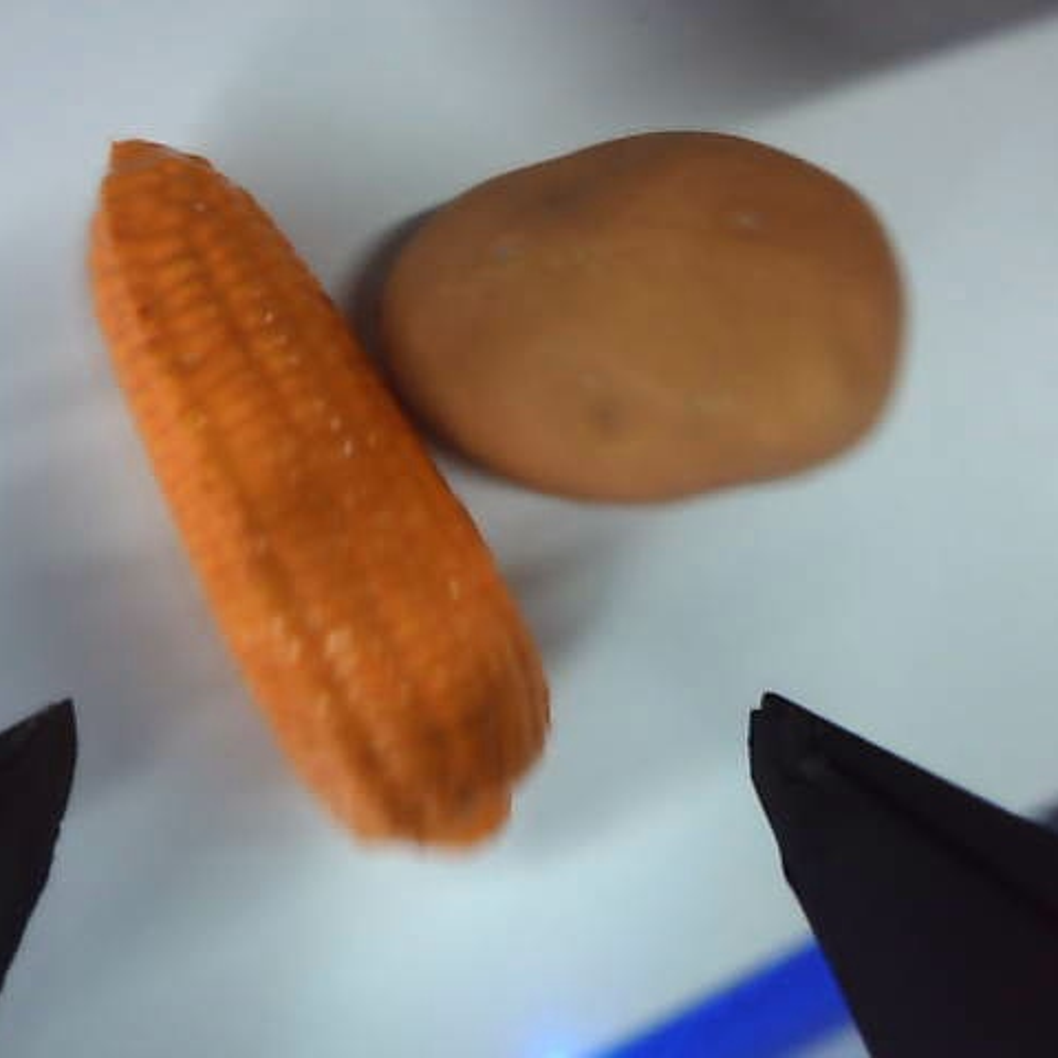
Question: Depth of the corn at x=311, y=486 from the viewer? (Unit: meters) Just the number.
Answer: 0.154

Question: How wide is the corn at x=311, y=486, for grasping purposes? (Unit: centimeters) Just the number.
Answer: 4.2

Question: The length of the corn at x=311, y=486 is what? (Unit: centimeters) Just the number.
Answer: 13.3

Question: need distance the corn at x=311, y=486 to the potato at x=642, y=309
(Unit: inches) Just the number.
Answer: 2.3

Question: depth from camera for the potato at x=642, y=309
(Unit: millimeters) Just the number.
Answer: 155

